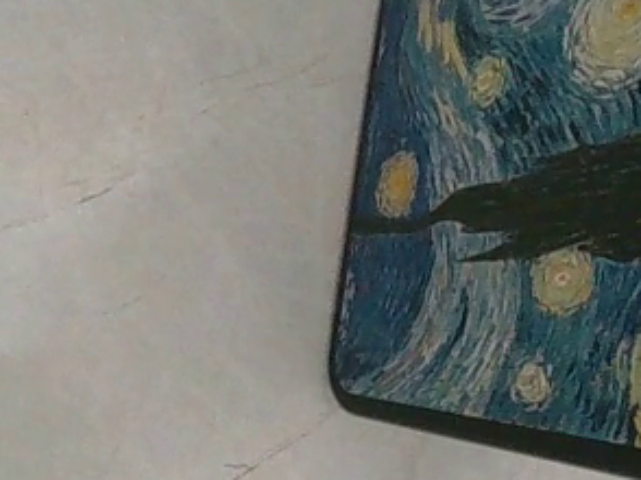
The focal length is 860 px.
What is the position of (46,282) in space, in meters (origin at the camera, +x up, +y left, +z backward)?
(-0.010, 0.063, -0.196)

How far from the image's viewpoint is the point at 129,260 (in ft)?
0.678

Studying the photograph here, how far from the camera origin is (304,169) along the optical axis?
0.233m

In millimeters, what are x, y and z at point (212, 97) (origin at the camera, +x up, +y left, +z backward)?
(37, 28, -220)

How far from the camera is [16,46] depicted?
196mm

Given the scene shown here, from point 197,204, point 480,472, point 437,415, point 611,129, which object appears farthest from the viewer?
point 480,472

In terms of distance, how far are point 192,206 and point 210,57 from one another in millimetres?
39

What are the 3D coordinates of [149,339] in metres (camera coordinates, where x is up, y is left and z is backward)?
(-0.024, 0.042, -0.208)

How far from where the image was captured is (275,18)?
0.231m

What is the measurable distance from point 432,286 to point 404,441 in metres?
0.061

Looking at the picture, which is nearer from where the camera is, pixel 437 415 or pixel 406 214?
pixel 437 415

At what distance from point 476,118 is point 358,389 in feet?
0.244

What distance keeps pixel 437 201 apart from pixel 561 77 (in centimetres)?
4.3

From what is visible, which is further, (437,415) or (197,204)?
(197,204)

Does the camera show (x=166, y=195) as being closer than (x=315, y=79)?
Yes

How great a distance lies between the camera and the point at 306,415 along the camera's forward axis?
22.9 cm

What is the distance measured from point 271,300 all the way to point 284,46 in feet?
0.224

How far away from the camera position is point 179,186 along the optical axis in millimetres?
214

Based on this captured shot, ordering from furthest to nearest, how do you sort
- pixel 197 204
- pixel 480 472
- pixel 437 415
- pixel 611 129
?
1. pixel 480 472
2. pixel 197 204
3. pixel 437 415
4. pixel 611 129

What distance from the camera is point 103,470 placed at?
0.201 m

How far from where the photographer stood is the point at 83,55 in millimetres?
203

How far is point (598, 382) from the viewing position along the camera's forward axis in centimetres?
15.9

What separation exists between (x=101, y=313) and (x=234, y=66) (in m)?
0.072
